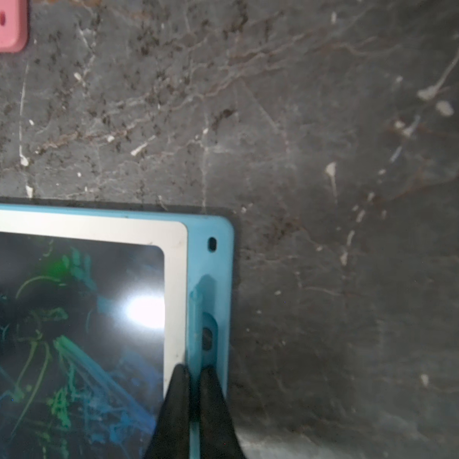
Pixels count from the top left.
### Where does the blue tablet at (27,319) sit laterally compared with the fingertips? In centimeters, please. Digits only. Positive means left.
7.8

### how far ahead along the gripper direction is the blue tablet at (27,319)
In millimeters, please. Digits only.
22

